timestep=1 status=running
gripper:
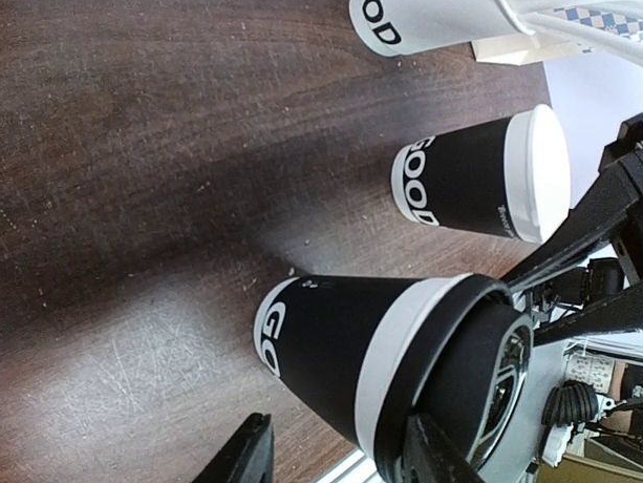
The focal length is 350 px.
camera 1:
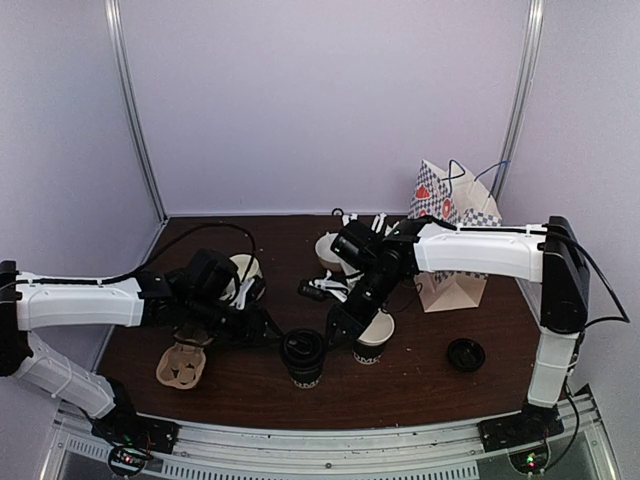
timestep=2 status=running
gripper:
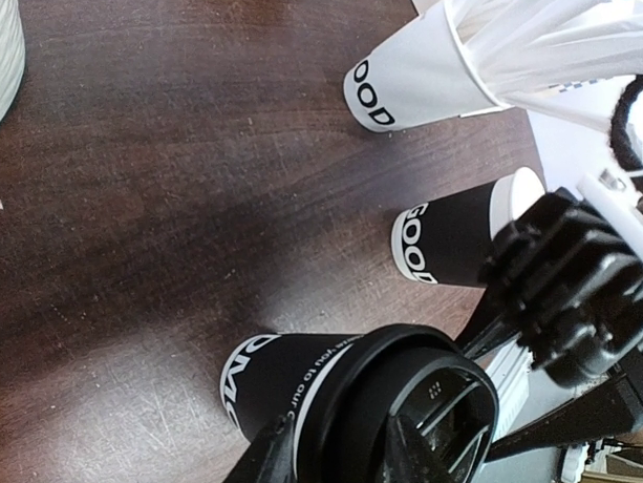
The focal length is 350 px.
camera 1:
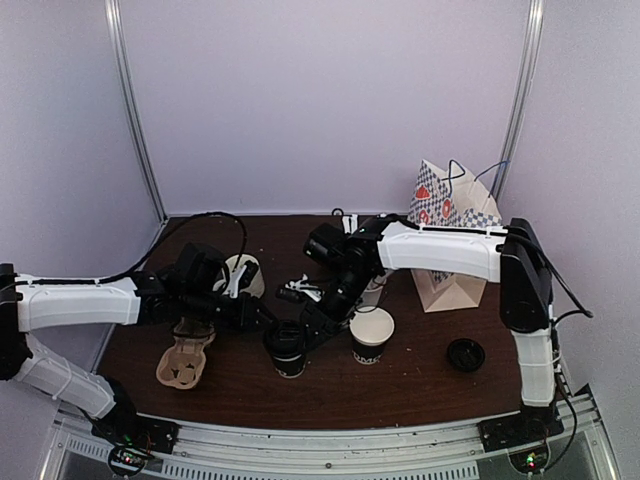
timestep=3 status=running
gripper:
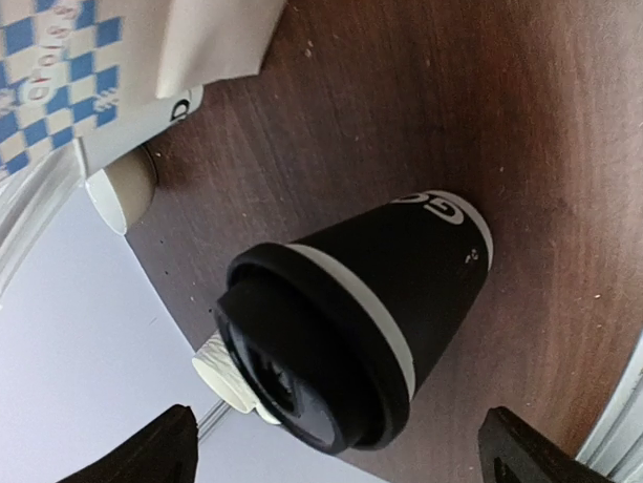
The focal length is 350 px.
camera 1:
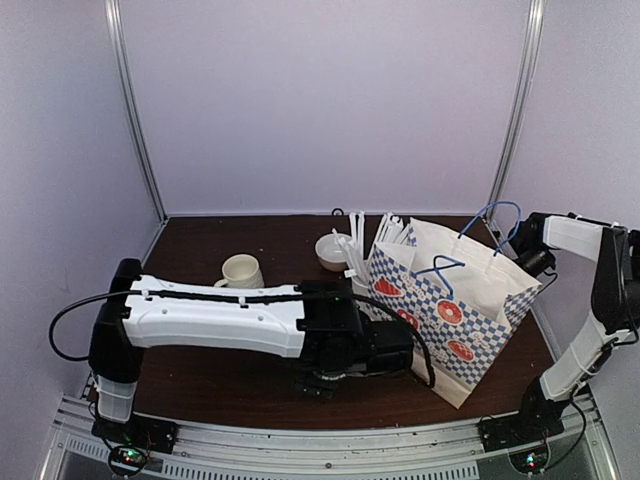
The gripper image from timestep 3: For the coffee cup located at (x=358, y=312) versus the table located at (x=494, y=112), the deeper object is the table.
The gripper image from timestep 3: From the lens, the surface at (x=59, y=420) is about 20.0 inches away.
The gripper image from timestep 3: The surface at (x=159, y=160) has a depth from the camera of 13.5 inches.
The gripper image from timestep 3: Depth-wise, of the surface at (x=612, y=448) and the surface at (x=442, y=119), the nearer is the surface at (x=442, y=119).
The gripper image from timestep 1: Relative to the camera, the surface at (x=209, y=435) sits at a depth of 6.7 inches.
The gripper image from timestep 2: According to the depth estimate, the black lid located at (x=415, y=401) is 4.0 inches from the camera.
